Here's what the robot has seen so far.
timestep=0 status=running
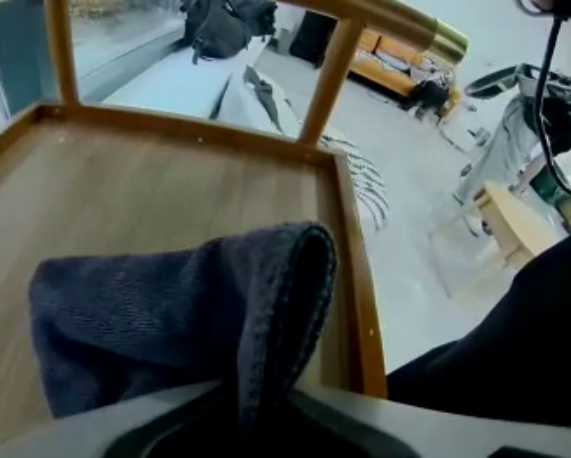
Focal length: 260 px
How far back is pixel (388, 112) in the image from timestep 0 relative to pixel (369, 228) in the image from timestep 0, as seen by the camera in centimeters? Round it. 178 cm.
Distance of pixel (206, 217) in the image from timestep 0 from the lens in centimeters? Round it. 16 cm.
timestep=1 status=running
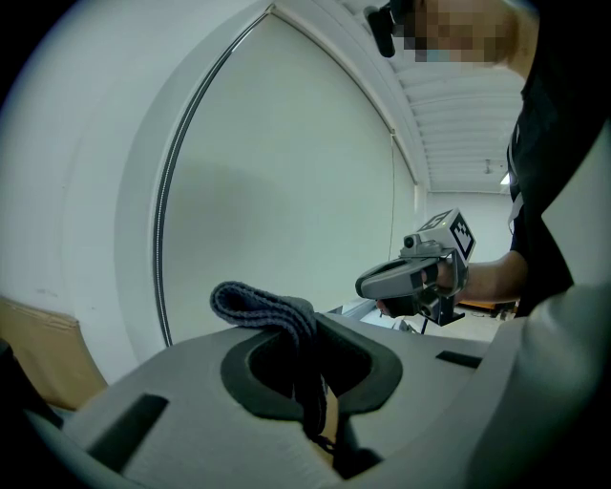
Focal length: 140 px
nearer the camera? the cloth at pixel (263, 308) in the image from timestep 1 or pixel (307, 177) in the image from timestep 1 The cloth at pixel (263, 308) in the image from timestep 1.
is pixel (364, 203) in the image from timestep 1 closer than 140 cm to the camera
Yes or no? Yes.
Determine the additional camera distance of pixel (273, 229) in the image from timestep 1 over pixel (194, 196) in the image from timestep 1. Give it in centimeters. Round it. 18 cm.
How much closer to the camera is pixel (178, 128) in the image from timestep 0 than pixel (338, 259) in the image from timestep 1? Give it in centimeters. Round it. 59 cm.
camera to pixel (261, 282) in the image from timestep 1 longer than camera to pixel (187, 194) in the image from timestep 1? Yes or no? Yes.
